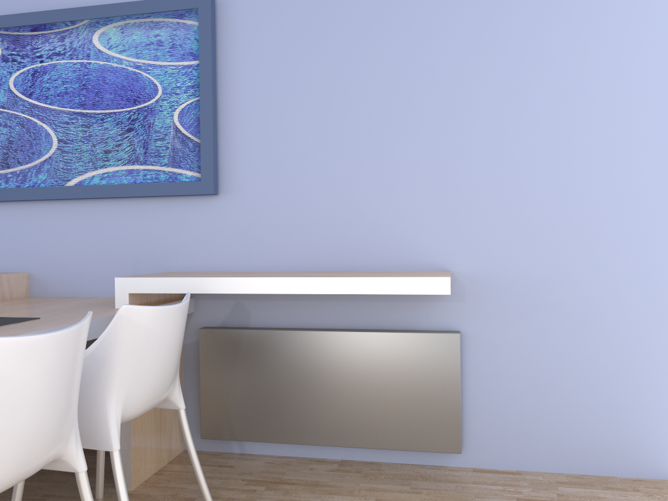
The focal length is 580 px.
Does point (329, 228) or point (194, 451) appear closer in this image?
point (194, 451)

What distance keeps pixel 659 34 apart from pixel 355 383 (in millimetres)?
1874

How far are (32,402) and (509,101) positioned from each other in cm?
204

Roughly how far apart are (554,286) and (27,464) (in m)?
1.96

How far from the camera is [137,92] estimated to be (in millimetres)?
2676

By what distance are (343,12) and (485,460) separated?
2.04 metres

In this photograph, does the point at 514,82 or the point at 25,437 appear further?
the point at 514,82

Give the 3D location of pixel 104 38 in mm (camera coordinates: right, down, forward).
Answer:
(-1073, -993, 2706)

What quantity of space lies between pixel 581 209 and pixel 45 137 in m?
2.46

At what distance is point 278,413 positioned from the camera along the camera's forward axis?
100 inches

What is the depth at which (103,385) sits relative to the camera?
1.70 metres

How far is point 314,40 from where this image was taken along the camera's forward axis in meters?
2.58

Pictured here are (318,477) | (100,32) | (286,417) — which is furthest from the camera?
(100,32)

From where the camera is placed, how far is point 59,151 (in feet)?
9.07

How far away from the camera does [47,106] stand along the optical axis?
2.77 meters

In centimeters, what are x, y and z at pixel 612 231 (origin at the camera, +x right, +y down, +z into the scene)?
(113, -8, 234)

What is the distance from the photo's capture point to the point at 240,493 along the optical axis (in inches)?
88.1

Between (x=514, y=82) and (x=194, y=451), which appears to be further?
(x=514, y=82)

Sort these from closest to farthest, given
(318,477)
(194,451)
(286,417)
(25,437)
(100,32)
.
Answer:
(25,437) < (194,451) < (318,477) < (286,417) < (100,32)

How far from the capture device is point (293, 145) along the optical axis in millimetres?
2602

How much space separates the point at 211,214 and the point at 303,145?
0.54m

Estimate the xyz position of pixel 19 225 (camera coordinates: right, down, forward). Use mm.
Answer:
(-1569, -125, 2890)

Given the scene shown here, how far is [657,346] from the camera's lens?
2.31 meters
